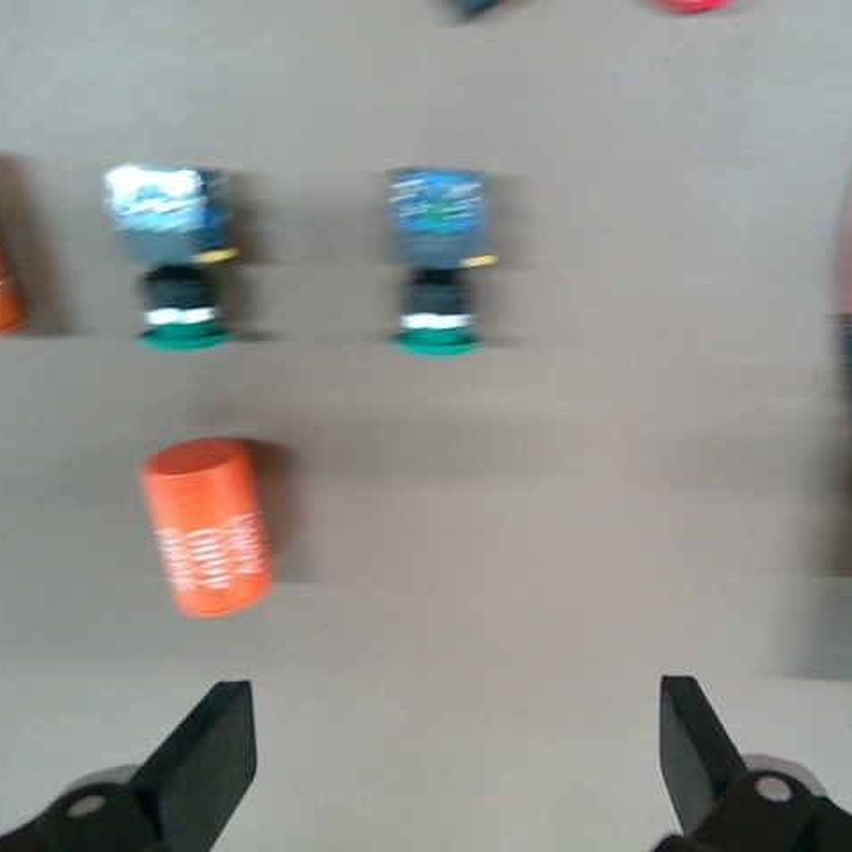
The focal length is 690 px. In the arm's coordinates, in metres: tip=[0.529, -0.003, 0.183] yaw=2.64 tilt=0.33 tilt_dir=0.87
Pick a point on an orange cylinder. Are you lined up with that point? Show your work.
Orange cylinder: at (201, 492)
Spot straight below the gripper: (508, 401)
Error right in the picture: about -0.145 m
Error up in the picture: about -0.031 m
Picture right, in the arm's axes = (cos(yaw), sin(yaw)) = (cos(2.64), sin(2.64)) = (-0.877, 0.481)
Picture up, in the arm's axes = (-sin(yaw), cos(yaw)) = (-0.481, -0.877)
Move = error right * picture right + error up * picture up = -0.145 * (-0.877, 0.481) + (-0.031) * (-0.481, -0.877) = (0.142, -0.043) m
Target = tip + move = (0.529, -0.003) + (0.142, -0.043) = (0.671, -0.046) m
Length of the move = sqrt(0.142^2 + (-0.043)^2) = 0.148 m
Lined up (within 0.02 m)? 0.148 >= 0.02, so no
